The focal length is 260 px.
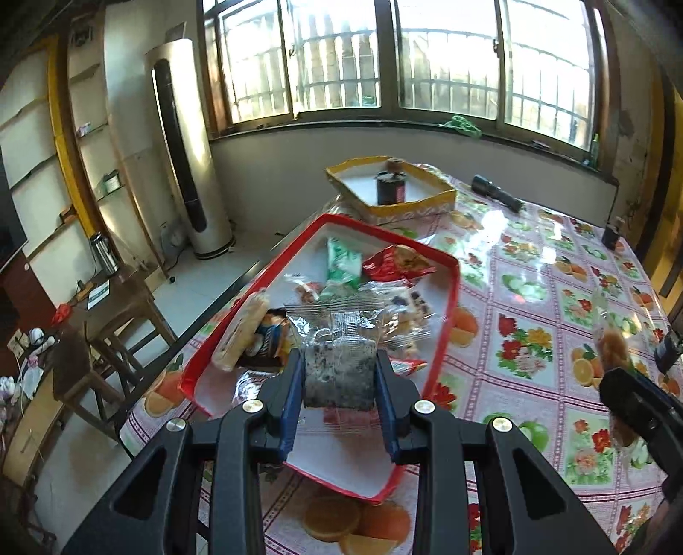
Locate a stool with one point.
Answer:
[107,316]

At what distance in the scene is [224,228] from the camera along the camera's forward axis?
1893mm

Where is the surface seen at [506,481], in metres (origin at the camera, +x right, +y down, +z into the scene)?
(0.040, 0.046, 0.041)

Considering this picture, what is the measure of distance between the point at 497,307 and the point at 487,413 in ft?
0.526

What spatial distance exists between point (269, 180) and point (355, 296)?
5.943 feet

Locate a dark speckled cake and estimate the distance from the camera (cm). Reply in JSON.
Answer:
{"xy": [337, 376], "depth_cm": 10.5}

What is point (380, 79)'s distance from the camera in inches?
43.84

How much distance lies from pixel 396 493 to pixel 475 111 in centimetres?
166.5

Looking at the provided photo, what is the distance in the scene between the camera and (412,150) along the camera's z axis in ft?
3.956

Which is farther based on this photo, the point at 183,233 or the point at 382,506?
the point at 183,233

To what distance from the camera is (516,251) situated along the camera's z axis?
1.367ft

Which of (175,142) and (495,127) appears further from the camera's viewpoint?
(175,142)

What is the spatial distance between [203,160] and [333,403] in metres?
1.909

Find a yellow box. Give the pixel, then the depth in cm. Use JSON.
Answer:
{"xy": [410, 209], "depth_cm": 41.8}

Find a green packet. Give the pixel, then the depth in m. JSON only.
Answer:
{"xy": [342, 261], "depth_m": 0.301}

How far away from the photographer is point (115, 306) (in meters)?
0.841

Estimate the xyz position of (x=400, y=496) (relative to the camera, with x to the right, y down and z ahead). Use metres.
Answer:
(0.053, 0.177, 0.167)

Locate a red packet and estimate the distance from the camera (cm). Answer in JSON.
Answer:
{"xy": [397, 263], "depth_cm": 28.7}

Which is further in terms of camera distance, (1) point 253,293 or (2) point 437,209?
(2) point 437,209

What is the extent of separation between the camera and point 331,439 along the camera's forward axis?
20.0 cm

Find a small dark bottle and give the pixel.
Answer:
(614, 234)

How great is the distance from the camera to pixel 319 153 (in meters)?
1.433

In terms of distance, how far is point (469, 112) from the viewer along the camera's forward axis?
111.3 centimetres
